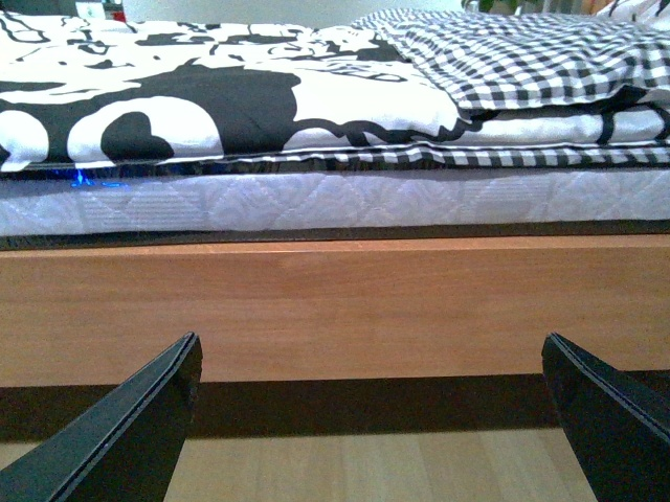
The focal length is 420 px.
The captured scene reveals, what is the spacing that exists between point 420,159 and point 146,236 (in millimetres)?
243

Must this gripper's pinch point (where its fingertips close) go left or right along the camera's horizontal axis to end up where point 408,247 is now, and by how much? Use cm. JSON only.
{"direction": "right", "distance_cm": 5.7}

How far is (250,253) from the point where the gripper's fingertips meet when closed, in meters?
0.266

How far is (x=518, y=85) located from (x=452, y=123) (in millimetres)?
71

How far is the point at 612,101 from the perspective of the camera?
36.6 cm

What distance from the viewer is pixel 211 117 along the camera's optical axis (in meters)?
0.334

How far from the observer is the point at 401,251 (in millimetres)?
364

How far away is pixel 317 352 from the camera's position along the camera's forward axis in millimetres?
417

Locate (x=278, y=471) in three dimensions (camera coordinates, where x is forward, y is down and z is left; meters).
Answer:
(0.567, 0.297, 0.077)

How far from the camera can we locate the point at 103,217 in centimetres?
34.9

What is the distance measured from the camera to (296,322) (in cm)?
39.4

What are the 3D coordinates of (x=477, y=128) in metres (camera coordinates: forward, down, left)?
(0.357, -0.109, -0.123)

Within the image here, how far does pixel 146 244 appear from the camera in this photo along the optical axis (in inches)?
14.18

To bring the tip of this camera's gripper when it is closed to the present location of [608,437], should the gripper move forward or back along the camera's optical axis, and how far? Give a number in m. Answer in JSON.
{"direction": "back", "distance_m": 0.022}

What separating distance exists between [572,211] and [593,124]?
0.078m

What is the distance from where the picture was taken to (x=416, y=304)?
393mm

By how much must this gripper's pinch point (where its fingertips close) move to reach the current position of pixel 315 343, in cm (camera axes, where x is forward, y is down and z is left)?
(30.9, 6.5, 2.7)

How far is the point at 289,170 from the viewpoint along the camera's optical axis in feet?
1.139

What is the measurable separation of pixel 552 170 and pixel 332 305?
230 millimetres

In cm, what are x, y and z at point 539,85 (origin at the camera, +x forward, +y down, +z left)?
(36.3, -15.0, -18.0)

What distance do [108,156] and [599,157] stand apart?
410 mm

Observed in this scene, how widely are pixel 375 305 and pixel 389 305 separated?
1.4cm
